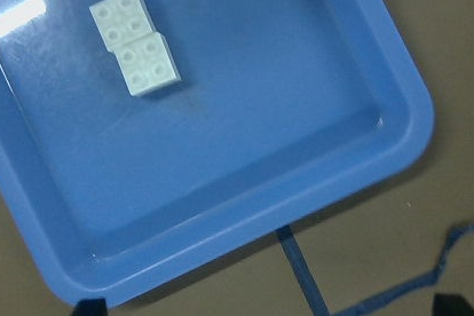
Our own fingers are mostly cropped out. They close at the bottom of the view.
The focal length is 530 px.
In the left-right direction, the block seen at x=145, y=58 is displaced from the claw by 0.065 m left.
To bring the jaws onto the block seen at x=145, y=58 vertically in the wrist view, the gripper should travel 0.074 m up.
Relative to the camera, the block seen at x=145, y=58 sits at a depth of 0.342 m.
